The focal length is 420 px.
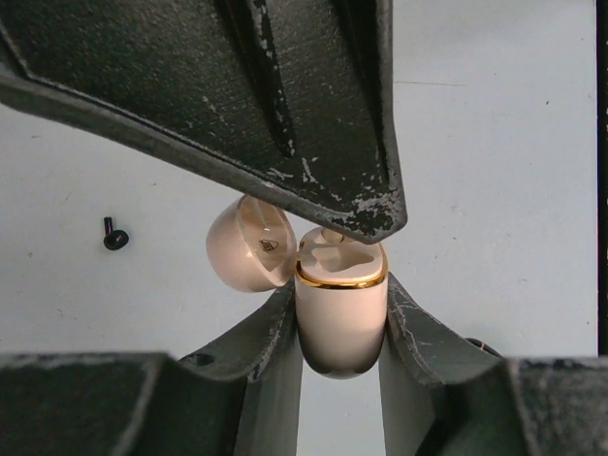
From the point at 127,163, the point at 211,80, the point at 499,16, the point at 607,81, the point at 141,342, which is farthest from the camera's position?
the point at 127,163

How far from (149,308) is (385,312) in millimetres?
289

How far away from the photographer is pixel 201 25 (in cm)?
6.8

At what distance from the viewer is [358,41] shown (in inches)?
3.11

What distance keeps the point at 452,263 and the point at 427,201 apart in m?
0.049

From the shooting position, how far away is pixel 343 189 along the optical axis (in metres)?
0.089

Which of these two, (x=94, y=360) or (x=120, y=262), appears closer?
(x=94, y=360)

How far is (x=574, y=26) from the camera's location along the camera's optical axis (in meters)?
0.290

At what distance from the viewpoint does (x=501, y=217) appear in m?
0.289

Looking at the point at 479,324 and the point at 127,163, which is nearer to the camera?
the point at 479,324

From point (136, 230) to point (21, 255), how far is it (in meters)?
0.110

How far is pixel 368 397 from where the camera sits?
299mm

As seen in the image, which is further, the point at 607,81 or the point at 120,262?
the point at 120,262

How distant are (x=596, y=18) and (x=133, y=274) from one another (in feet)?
1.350

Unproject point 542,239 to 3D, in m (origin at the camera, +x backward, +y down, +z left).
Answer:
(-0.280, 0.008, -0.170)

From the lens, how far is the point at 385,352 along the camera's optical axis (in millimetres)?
108

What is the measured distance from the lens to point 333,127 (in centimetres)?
8.3

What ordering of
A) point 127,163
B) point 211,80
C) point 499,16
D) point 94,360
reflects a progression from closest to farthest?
point 94,360 < point 211,80 < point 499,16 < point 127,163

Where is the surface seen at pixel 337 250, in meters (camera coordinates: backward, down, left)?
(-0.100, 0.005, -0.008)

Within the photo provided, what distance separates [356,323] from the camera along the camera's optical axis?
0.092 meters

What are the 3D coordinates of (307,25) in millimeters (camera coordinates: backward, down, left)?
(-74, -36, -1)

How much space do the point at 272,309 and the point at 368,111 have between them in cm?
5.5
